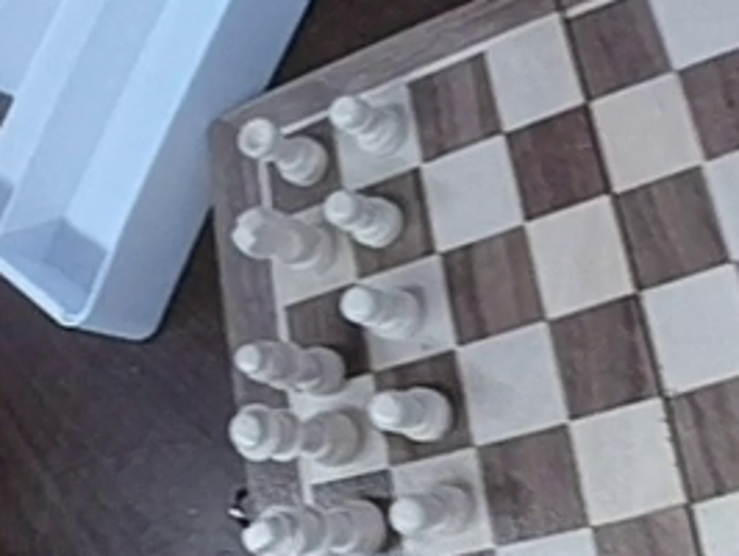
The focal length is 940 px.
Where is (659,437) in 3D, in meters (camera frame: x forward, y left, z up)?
(0.248, -0.079, -0.045)

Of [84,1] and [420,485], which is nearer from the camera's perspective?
[420,485]

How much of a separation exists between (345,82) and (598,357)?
13.4 cm

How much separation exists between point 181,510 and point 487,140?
186 mm

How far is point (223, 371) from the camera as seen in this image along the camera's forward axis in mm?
360

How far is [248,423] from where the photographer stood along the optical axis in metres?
0.261

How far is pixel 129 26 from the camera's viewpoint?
16.11 inches

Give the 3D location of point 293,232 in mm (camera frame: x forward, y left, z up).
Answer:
(296, 24, 14)

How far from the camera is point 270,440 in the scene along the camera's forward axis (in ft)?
0.854

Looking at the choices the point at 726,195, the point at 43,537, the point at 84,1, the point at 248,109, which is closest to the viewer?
the point at 726,195

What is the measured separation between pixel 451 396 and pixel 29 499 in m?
0.227

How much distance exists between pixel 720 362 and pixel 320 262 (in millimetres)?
133

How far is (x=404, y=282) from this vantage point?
0.298 m

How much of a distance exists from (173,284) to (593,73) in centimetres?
19.0

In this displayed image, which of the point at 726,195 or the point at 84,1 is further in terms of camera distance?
the point at 84,1

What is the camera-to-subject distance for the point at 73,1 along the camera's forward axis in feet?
1.491

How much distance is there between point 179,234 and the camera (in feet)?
1.209

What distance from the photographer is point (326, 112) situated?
328 mm

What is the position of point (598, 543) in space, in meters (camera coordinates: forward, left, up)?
(0.251, -0.062, -0.075)

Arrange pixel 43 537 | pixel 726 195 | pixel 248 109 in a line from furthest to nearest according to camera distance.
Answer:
pixel 43 537, pixel 248 109, pixel 726 195

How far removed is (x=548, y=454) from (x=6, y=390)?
275 mm

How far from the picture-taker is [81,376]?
1.313 feet

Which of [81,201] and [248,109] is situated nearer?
[248,109]
